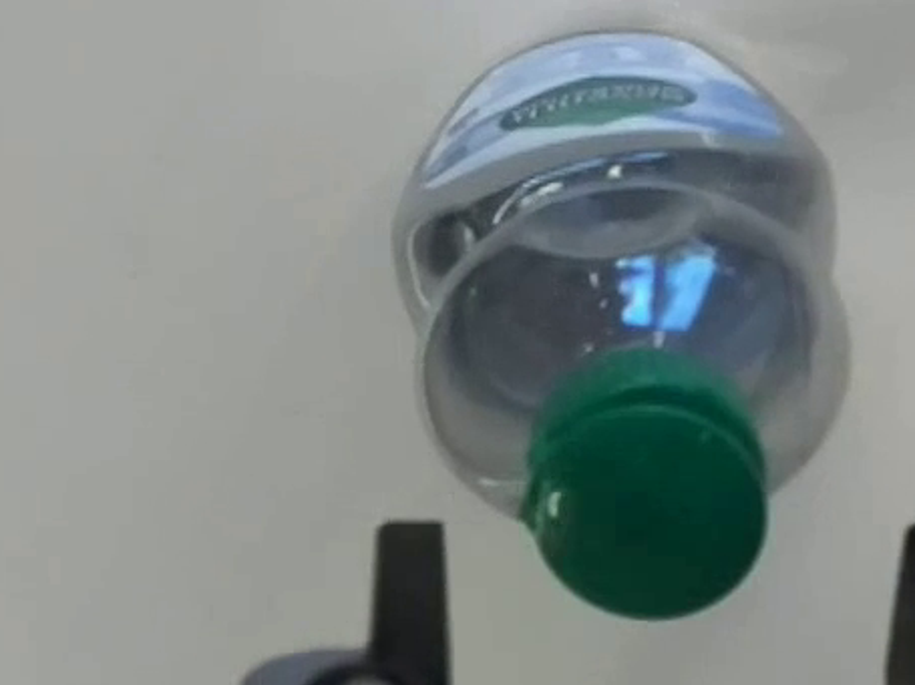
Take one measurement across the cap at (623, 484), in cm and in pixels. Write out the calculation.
Actual size: about 2.8 cm
Edge pixels: (525, 484), (765, 484)
Apparent size = 765 - 525 = 240 px
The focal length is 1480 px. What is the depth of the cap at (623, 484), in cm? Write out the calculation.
Depth = focal length * actual size / apparent size = 1480 * 2.8 / 240 = 17.3 cm
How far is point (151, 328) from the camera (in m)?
0.426
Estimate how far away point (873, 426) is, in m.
0.423
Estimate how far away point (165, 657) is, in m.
0.474
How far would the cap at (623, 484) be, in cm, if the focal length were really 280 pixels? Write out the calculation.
Depth = focal length * actual size / apparent size = 280 * 2.8 / 240 = 3.3 cm
